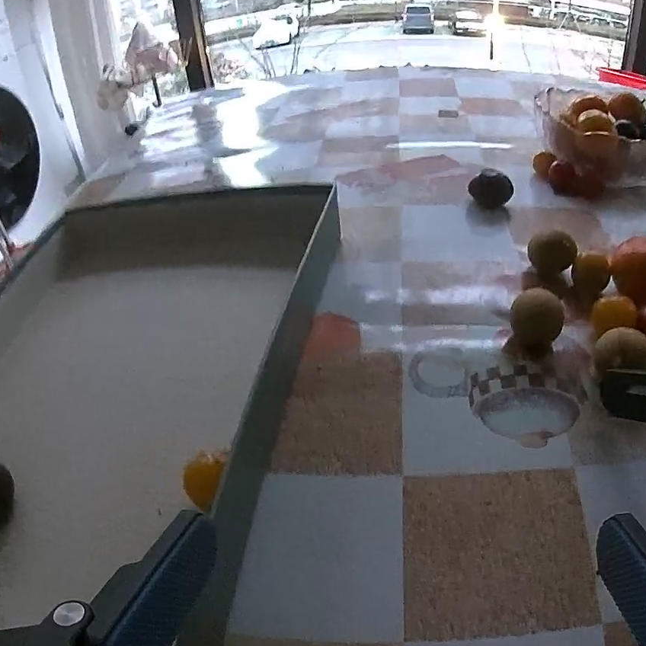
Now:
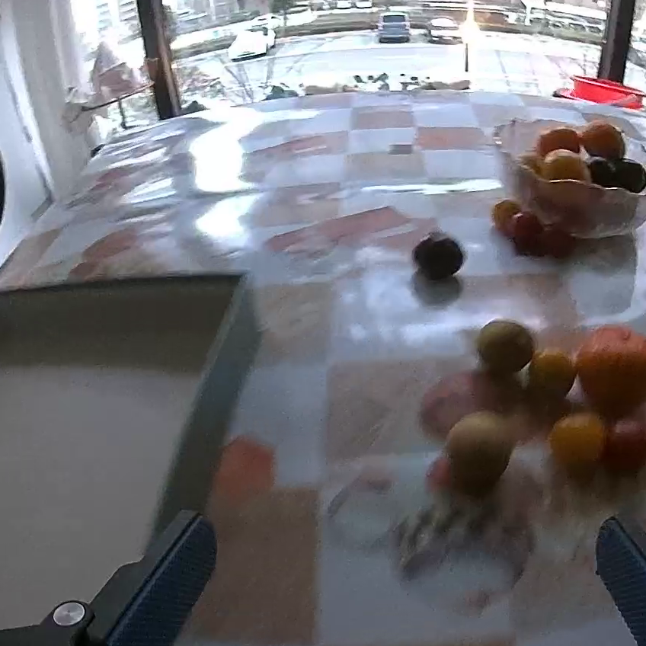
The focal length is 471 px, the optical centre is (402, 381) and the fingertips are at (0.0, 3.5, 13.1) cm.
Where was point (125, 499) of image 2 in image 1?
[216, 366]
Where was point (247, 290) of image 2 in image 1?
[335, 200]
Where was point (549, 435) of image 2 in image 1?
[591, 316]
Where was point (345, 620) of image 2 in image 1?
[425, 450]
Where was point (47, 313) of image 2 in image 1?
[130, 226]
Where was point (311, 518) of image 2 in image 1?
[394, 372]
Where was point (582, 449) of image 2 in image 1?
[619, 320]
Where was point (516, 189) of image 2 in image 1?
[553, 143]
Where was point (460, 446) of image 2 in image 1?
[520, 313]
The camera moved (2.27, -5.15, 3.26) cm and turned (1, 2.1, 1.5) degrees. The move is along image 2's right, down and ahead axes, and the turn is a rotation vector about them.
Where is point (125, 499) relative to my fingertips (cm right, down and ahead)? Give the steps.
Same point in image 1: (216, 366)
Lens distortion: too large to triangulate
Depth by eye ≈ 16.8 cm
Right of the camera ≈ -11.6 cm
Down from the camera ≈ 4.9 cm
Offset = (right, down, depth) − fingertips = (-11.6, 4.9, 16.8) − (0.0, 3.5, 13.1) = (-11.6, 1.4, 3.7) cm
Would the fingertips close on that exact spot? no
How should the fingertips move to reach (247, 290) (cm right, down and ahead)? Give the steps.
Same point in image 1: (335, 200)
Lens distortion: too large to triangulate
Depth by eye ≈ 20.2 cm
Right of the camera ≈ -7.0 cm
Down from the camera ≈ -4.1 cm
Offset = (right, down, depth) − fingertips = (-7.0, -4.1, 20.2) − (0.0, 3.5, 13.1) = (-7.0, -7.6, 7.1) cm
Would the fingertips close on that exact spot? no
